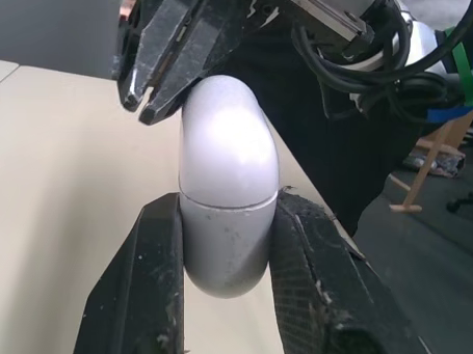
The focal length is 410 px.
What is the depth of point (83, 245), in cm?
28.2
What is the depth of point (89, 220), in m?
0.309
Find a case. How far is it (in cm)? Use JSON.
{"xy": [227, 171], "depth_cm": 7.7}
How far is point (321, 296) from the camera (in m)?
0.061
